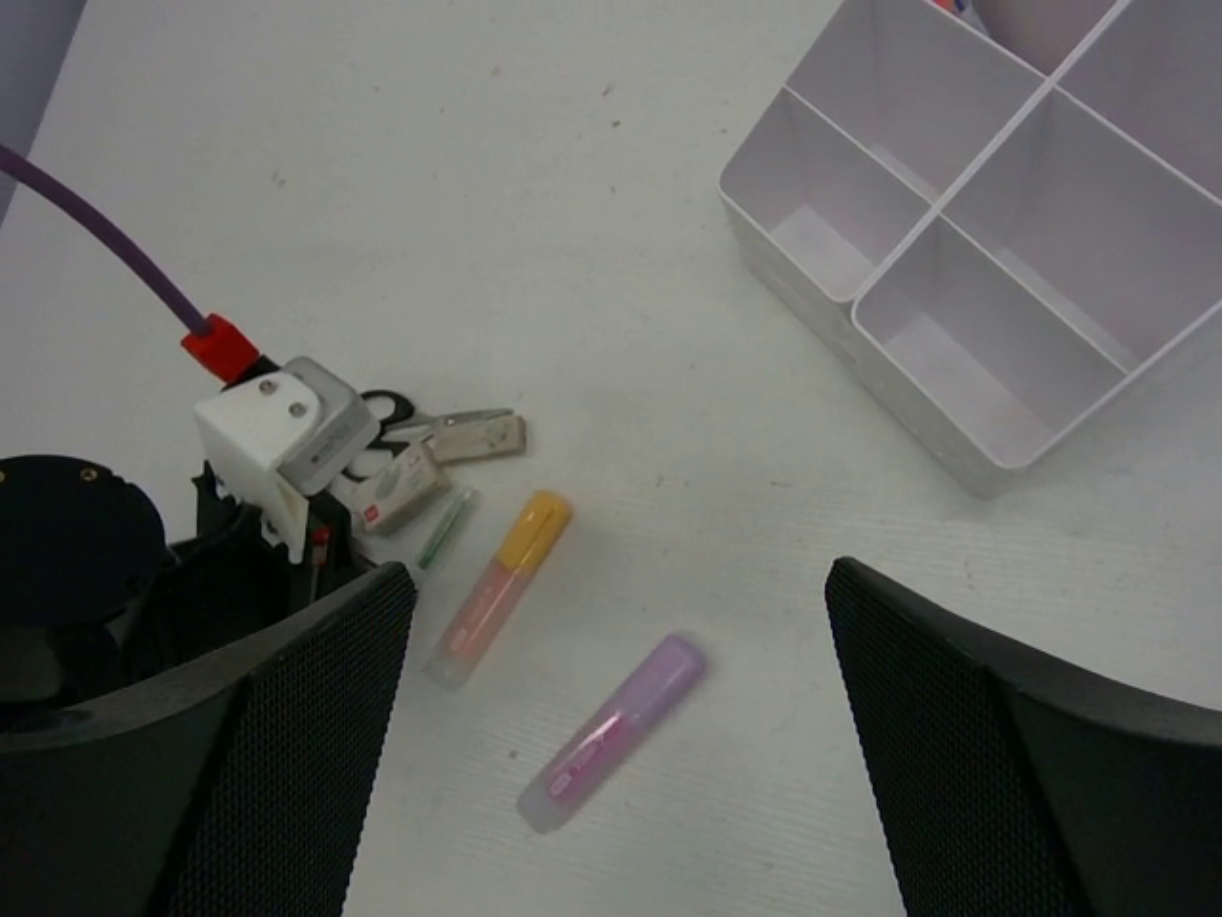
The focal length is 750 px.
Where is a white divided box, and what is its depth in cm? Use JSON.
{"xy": [990, 228], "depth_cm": 33.2}
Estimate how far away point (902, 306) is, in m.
0.344
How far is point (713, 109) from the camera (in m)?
0.446
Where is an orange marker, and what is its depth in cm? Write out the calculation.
Location: (545, 516)
Edge pixels: (439, 683), (558, 495)
Size in pixels = √((558 − 439)² + (683 − 495)²) = 222 px
True size ≈ 12.1 cm
Depth = focal length × true size / size in pixels = 750 × 12.1 / 222 = 40.9 cm
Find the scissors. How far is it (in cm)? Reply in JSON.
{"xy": [405, 421], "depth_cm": 45.7}
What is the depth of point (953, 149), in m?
0.341
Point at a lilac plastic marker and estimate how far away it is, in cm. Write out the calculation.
Location: (673, 669)
Edge pixels: (529, 823), (693, 646)
Size in pixels = √((693 − 529)² + (823 − 646)²) = 241 px
True size ≈ 12.2 cm
Depth = focal length × true size / size in pixels = 750 × 12.2 / 241 = 38.0 cm
